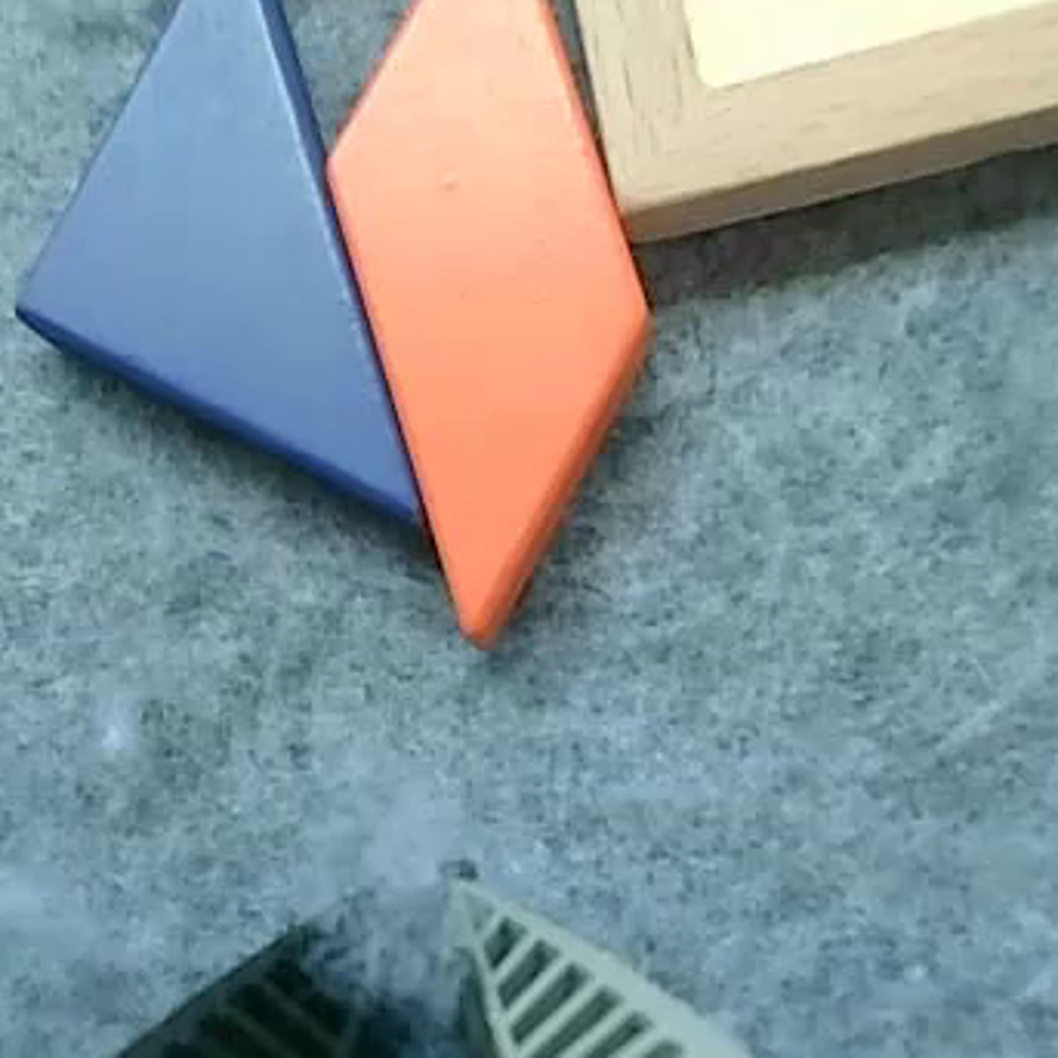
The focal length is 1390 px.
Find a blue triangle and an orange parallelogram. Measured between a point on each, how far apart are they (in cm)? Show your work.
Blue triangle: at (192, 269), depth: about 13.7 cm
Orange parallelogram: at (501, 285), depth: about 13.2 cm
Gap across the image: about 3.0 cm
Depth gap = 13.7 - 13.2 = 0.5 cm
Total distance = sqrt(gap across the image^2 + depth gap^2) = sqrt(3.0^2 + 0.5^2) = 3.0 cm
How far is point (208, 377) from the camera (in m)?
0.14
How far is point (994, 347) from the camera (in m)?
0.13
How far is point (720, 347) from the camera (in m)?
0.14
